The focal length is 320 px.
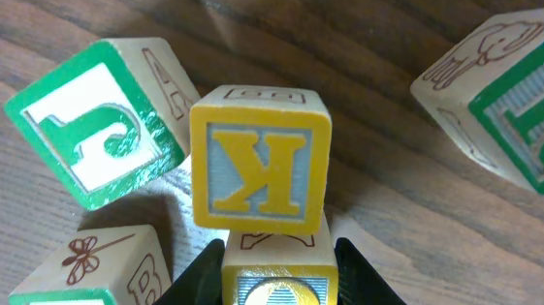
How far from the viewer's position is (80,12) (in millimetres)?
88

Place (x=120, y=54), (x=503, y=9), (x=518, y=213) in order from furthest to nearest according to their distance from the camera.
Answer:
1. (x=518, y=213)
2. (x=503, y=9)
3. (x=120, y=54)

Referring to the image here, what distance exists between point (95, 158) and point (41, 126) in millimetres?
13

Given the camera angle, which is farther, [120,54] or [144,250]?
[144,250]

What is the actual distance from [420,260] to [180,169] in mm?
90

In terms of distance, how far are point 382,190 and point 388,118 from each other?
0.02 metres

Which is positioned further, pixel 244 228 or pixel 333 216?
pixel 333 216

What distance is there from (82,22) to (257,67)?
0.170ft

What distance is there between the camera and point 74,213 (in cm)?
11.2

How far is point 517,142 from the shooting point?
0.215 feet

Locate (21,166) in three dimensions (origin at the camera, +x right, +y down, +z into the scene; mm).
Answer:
(-85, 5, 106)

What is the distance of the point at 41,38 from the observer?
0.09m

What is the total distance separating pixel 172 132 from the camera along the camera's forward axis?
68mm

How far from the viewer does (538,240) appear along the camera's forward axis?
0.11m

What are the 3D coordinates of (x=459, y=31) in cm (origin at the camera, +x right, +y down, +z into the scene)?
(5.2, -3.4, 8.6)

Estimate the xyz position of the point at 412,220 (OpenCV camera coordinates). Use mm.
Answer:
(48, 23, 107)

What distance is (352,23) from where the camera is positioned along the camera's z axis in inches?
3.42

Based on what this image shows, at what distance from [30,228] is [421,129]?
5.49 inches

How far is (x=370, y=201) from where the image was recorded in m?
0.10

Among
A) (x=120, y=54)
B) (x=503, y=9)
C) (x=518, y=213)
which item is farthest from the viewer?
(x=518, y=213)

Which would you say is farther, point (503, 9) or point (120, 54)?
point (503, 9)

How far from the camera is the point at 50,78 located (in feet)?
0.21

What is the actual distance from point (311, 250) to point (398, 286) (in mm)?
56
